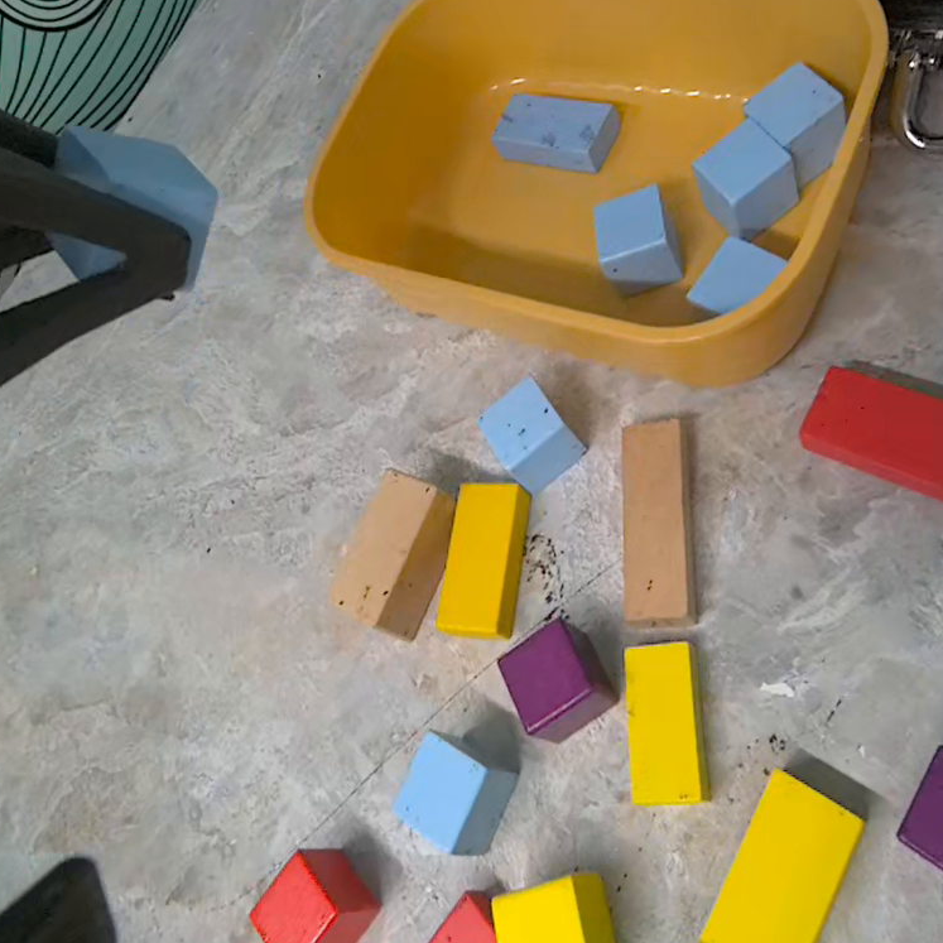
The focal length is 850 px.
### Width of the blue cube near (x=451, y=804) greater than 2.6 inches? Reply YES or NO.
NO

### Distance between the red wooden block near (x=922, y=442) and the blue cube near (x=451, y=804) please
Around 0.205 meters

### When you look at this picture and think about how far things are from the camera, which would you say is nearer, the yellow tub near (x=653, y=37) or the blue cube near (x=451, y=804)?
The blue cube

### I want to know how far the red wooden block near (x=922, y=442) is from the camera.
Around 0.300 meters

